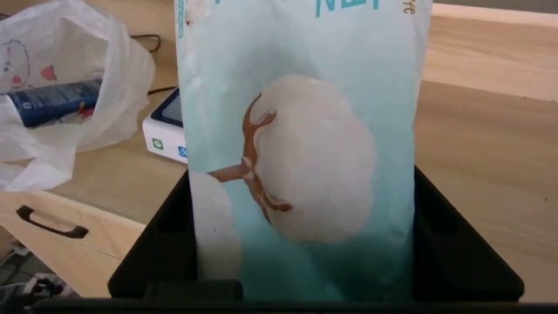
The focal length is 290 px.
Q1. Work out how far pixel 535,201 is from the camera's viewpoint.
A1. 0.342 m

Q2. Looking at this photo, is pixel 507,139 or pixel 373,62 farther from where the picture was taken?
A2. Pixel 507,139

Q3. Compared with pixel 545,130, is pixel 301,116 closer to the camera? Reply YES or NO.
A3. YES

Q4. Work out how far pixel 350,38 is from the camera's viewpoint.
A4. 0.076 m

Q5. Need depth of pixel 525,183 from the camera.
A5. 0.361 m

